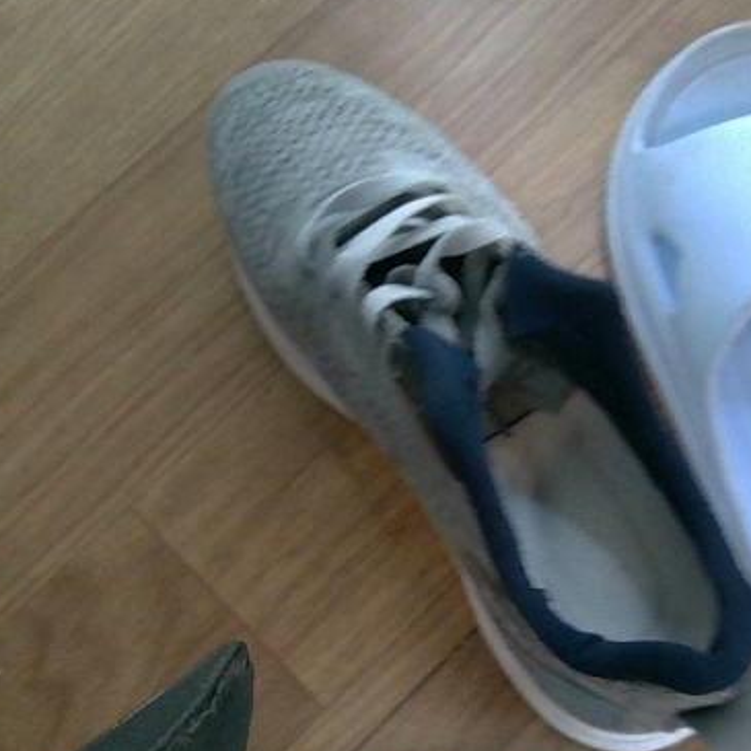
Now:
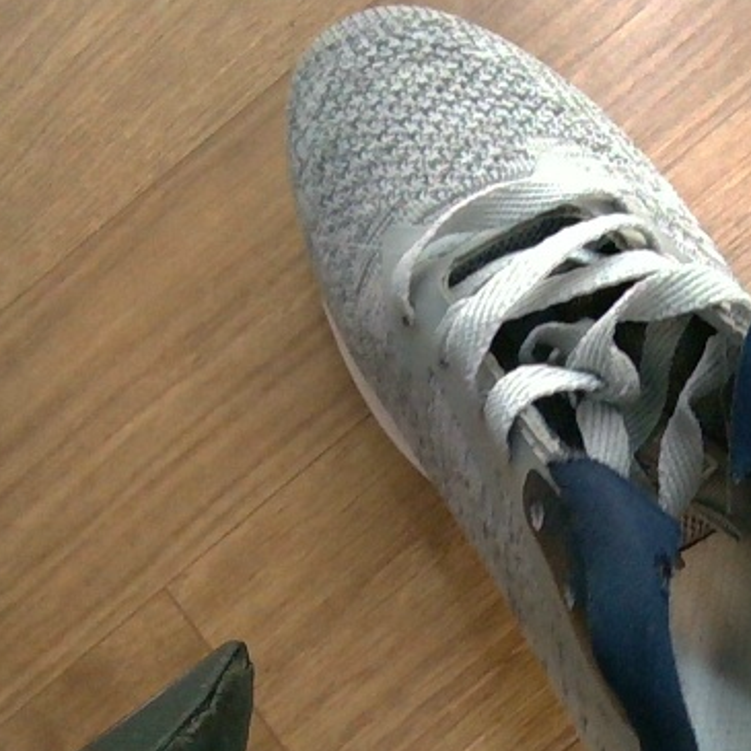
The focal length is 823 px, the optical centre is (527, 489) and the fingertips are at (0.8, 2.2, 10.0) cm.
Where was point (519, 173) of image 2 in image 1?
[378, 172]
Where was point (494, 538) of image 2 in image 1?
[375, 405]
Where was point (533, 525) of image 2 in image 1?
[396, 376]
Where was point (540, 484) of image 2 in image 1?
[397, 350]
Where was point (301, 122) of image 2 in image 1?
[218, 145]
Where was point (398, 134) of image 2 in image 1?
[292, 150]
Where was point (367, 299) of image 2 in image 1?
[279, 262]
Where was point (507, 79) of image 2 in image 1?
[367, 109]
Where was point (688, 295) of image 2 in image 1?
[481, 235]
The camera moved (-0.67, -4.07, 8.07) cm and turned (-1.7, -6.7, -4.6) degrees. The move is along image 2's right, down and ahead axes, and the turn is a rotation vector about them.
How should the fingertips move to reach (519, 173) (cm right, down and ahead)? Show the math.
Match in image 1: (378, 172)
Lens distortion: small
Without the rotation = (378, 172) rotated by (1.7, 6.7, 4.6) degrees = (501, 141)
Shift in y = 141 − 173 = -32 px
Pixels from centre = 141 − 489 = -348 px
Depth = (focal length × move down − pixels from centre × move ahead) ÷ shift = (823 × (-4.07) − (-348) × 8.07) ÷ (-32) = (-3349.61 − (-2808.36)) ÷ (-32) = -541.25 ÷ (-32) = 16.9 cm
Right of the camera = (x − centre x) × depth ÷ focal length = (519 − 527) × 16.9 ÷ 823 = -0.2 cm
Down from the camera = (y − centre y) × depth ÷ focal length = (173 − 489) × 16.9 ÷ 823 = -6.5 cm
From the fingertips = (right, down, depth) − fingertips = (-0.2, -6.5, 16.9) − (0.8, 2.2, 10.0) = (-1.0, -8.7, 6.9) cm
Is that point where the fingertips would close? no
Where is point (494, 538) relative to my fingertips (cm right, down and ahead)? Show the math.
Match in image 1: (375, 405)
Lens distortion: small
Without the rotation = (375, 405) rotated by (1.7, 6.7, 4.6) degrees = (480, 374)
Shift in y = 374 − 538 = -164 px
Pixels from centre = 374 − 489 = -115 px
Depth = (focal length × move down − pixels from centre × move ahead) ÷ shift = (823 × (-4.07) − (-115) × 8.07) ÷ (-164) = (-3349.61 − (-928.05)) ÷ (-164) = -2421.56 ÷ (-164) = 14.8 cm
Right of the camera = (x − centre x) × depth ÷ focal length = (494 − 527) × 14.8 ÷ 823 = -0.6 cm
Down from the camera = (y − centre y) × depth ÷ focal length = (538 − 489) × 14.8 ÷ 823 = 0.9 cm
From the fingertips = (right, down, depth) − fingertips = (-0.6, 0.9, 14.8) − (0.8, 2.2, 10.0) = (-1.4, -1.3, 4.8) cm
Is that point where the fingertips would close? no
